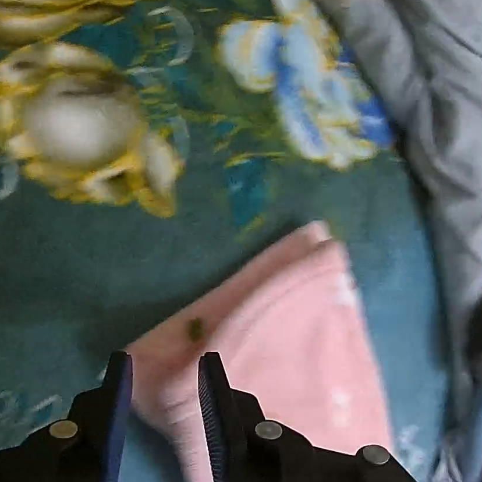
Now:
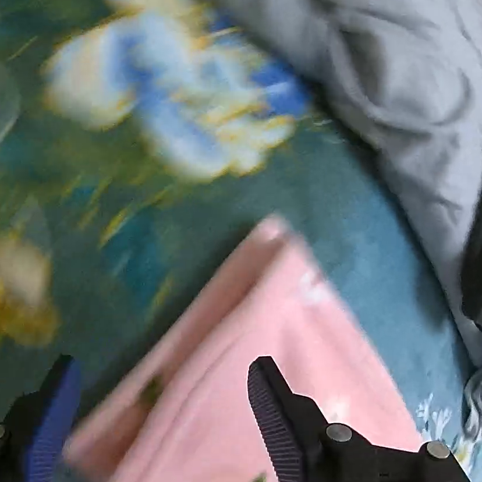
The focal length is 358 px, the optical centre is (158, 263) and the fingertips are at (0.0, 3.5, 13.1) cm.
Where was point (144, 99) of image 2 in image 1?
[280, 85]
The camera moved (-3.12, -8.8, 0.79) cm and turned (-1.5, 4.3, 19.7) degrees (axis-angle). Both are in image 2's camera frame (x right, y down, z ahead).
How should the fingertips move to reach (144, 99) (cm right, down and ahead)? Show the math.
Same point in image 1: (280, 85)
Lens distortion: too large to triangulate
Estimated depth ≈ 21.2 cm
Right of the camera ≈ -0.9 cm
Down from the camera ≈ -10.5 cm
From the fingertips = (right, down, depth) − fingertips = (-0.9, -10.5, 21.2) − (0.0, 3.5, 13.1) = (-0.9, -14.0, 8.1) cm
Is that point where the fingertips would close? no
